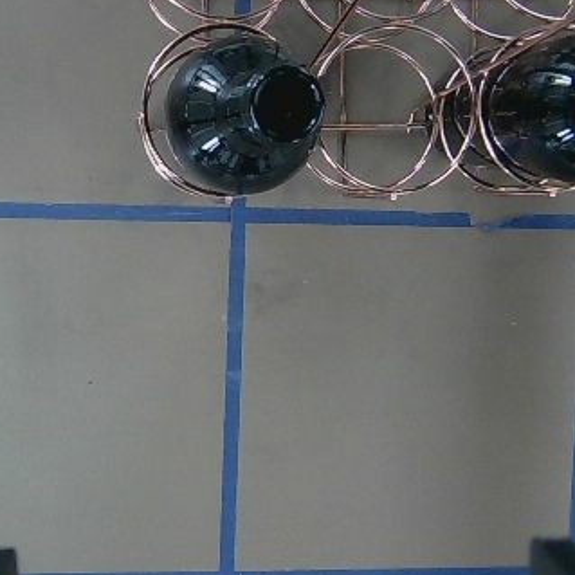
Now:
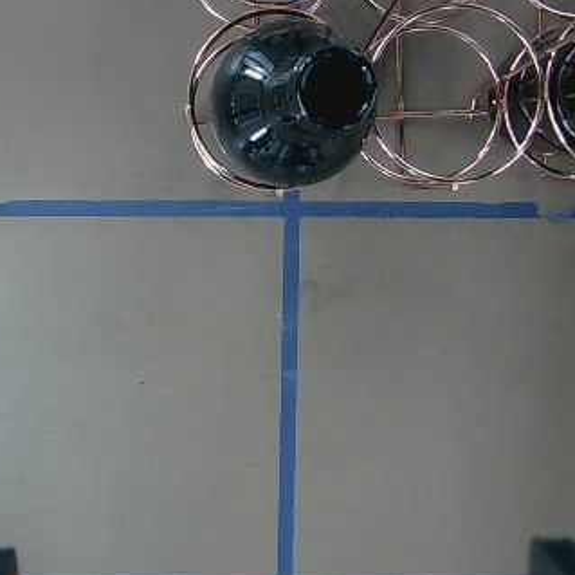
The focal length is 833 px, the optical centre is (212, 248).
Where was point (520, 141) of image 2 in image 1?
[454, 155]
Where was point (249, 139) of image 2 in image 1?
[201, 148]
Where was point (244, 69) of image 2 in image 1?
[197, 81]
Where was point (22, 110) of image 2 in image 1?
out of view
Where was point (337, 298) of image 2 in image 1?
[281, 301]
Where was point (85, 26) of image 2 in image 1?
[39, 32]
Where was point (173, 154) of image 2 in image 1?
[125, 159]
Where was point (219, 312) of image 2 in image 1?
[166, 314]
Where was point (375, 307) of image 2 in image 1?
[317, 310]
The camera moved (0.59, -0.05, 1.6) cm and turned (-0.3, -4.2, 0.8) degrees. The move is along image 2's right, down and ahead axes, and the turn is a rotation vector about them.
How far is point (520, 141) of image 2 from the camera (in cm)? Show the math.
In image 1: (454, 155)
Lens distortion: small
Corrected for the turn = (454, 155) rotated by (0.3, 4.2, -0.8) degrees = (521, 144)
Shift in y = 144 - 141 = 3 px, too small to triangulate
Depth ~ 46.8 cm
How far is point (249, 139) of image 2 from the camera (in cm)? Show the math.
In image 1: (201, 148)
Lens distortion: small
Corrected for the turn = (201, 148) rotated by (0.3, 4.2, -0.8) degrees = (261, 143)
Shift in x = 261 - 249 = 12 px
Pixels from centre = 261 - 212 = 49 px
Depth = (focal length * move right - pixels from centre * move ahead) / shift = (833 * 0.59 - 49 * 1.6) / 12 = (491.47 - 78.4) / 12 = 413.07 / 12 = 34.4 cm
